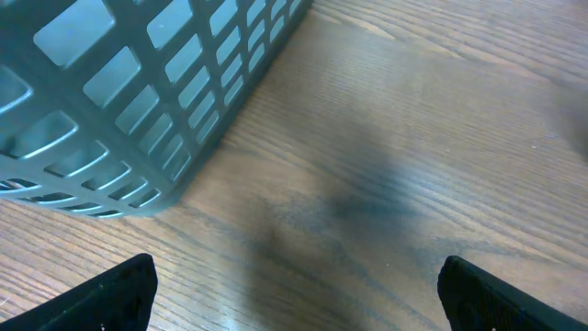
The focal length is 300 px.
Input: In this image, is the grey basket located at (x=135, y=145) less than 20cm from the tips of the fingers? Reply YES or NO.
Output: YES
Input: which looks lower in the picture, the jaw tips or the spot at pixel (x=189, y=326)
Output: the spot at pixel (x=189, y=326)
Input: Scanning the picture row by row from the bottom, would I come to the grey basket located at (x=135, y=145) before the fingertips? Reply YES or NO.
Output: NO
